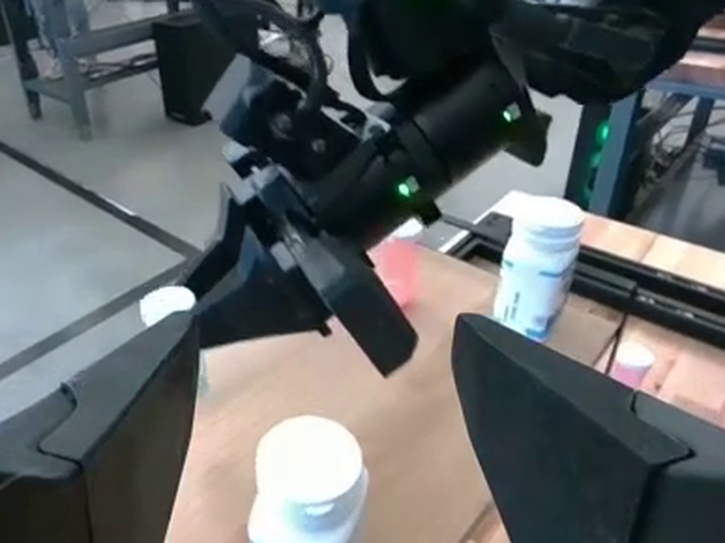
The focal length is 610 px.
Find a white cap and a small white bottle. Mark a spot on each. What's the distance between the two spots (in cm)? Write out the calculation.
White cap: pixel (310, 454), depth ≈ 22.1 cm
Small white bottle: pixel (306, 525), depth ≈ 20.9 cm
Offset in the image plane ≈ 2.1 cm
Depth offset = 22.1 − 20.9 = 1.2 cm
Total distance = √(offset in the image plane² + depth offset²) = √(2.1² + 1.2²) = 2.4 cm
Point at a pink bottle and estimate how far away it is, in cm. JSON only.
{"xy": [394, 257], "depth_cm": 40.9}
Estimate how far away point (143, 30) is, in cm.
334.8
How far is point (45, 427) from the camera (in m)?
0.064
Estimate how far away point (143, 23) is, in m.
3.356
